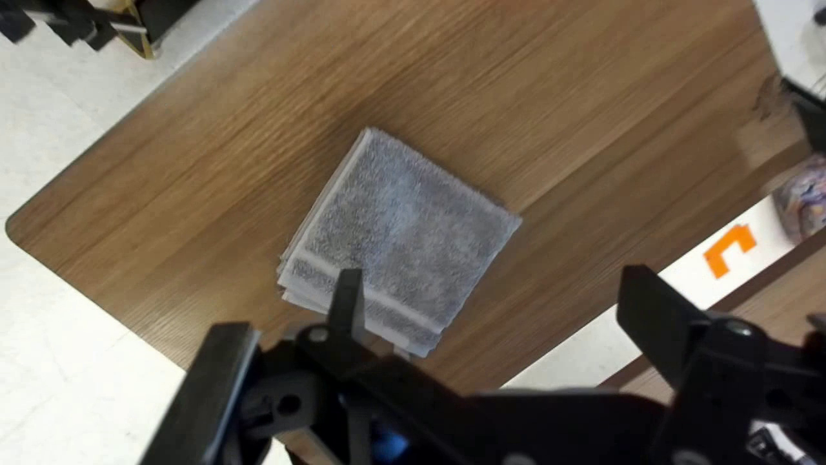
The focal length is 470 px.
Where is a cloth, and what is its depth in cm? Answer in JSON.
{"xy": [410, 235], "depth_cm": 43.1}
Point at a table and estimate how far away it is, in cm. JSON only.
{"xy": [600, 123], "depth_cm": 43.5}
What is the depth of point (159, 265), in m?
0.423
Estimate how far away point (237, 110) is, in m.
0.387
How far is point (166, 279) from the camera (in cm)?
42.9
